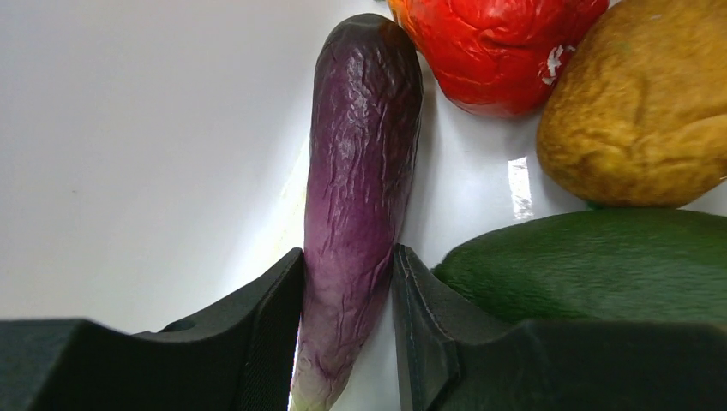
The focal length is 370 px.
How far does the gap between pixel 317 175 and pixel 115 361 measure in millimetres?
95

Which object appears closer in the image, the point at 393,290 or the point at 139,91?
the point at 393,290

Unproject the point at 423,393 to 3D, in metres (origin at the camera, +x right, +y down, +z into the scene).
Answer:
(0.011, 0.035, 0.071)

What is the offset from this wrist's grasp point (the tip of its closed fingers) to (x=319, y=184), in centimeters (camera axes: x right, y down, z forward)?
(-0.9, -2.7, -2.1)

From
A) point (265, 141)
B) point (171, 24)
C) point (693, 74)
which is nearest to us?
point (693, 74)

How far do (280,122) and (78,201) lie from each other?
15.8cm

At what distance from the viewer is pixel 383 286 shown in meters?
0.134

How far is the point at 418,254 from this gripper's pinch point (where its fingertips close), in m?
0.030

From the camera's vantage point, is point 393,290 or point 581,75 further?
point 393,290

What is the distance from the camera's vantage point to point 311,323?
0.429 feet

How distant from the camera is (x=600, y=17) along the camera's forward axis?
0.371 ft

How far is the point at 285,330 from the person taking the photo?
10.2 centimetres

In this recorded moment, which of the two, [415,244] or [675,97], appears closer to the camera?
[675,97]

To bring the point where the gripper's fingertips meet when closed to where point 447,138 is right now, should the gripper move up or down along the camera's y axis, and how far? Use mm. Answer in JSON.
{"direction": "up", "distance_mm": 49}

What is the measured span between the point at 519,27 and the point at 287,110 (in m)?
0.108

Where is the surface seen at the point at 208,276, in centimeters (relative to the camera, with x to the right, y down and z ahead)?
(-7.8, 3.2, 18.2)

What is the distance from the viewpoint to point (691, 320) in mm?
76

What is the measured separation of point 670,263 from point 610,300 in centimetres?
1.5

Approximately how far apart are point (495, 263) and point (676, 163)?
0.167 feet

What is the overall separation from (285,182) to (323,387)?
0.312 feet

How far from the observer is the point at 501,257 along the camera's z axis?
0.350 feet

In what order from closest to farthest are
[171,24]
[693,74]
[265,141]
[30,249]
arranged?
[693,74] → [265,141] → [171,24] → [30,249]

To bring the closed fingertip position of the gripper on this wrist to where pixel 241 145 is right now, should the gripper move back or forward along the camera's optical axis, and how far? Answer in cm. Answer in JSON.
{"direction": "forward", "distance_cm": 3.5}

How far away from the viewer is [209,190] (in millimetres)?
188

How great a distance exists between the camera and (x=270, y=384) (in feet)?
0.279

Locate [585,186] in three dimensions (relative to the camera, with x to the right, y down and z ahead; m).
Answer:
(0.064, -0.007, 0.107)

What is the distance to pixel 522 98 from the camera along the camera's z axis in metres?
0.117
